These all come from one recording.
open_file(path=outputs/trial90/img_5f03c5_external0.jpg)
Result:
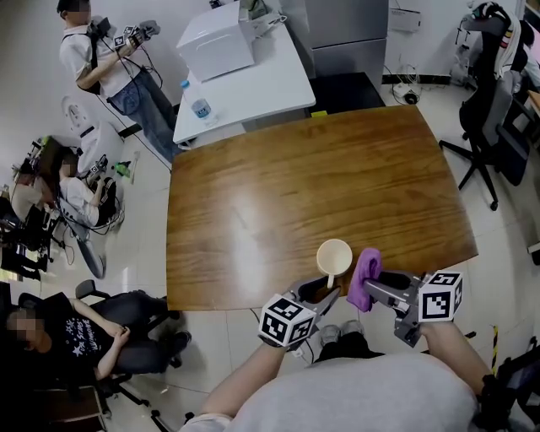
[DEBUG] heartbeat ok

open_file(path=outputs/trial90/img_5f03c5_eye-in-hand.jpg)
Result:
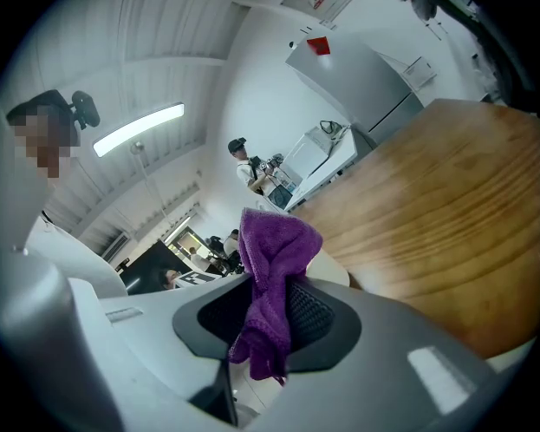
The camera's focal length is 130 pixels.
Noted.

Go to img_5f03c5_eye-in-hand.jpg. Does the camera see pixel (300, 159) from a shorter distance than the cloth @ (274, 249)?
no

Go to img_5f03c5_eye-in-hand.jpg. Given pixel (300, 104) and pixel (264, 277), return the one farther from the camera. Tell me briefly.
Pixel (300, 104) sits farther back.

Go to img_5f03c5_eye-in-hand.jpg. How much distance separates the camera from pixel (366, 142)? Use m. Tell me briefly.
Approximately 1.035 meters.

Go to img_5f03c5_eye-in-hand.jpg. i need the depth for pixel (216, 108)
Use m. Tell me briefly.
Approximately 1.966 meters.

